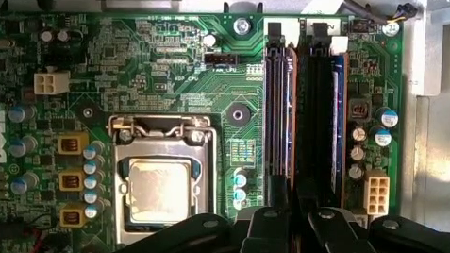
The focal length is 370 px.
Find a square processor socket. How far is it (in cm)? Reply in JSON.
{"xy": [159, 197], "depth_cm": 18.4}
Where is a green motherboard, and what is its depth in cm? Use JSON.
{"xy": [111, 126], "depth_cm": 18.1}
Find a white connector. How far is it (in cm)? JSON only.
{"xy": [50, 84], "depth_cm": 17.4}
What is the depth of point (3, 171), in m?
0.188
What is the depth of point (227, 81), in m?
0.184
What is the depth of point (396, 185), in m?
0.193
